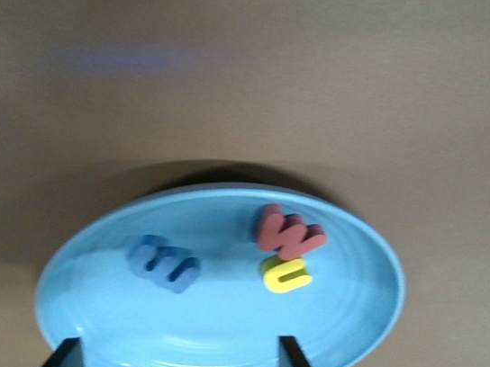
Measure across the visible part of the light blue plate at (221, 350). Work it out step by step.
Real size ≈ 18.4 cm
Edges: (36, 294), (403, 294)
Size in the image = 403 - 36 = 367 px
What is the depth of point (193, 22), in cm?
11.8
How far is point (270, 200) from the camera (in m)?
0.16
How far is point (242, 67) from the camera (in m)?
0.13
